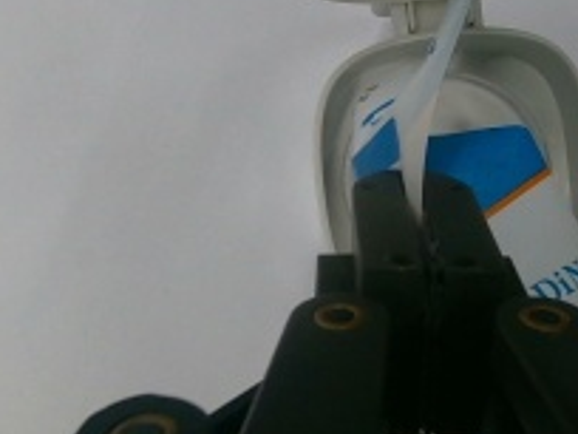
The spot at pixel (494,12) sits 25.7 centimeters from the camera.
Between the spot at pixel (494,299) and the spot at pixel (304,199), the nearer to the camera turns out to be the spot at pixel (494,299).
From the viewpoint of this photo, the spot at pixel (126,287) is 27.1 centimeters away.
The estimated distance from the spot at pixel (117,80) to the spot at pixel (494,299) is 22.3 centimeters.
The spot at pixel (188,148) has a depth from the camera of 26.9 centimeters.
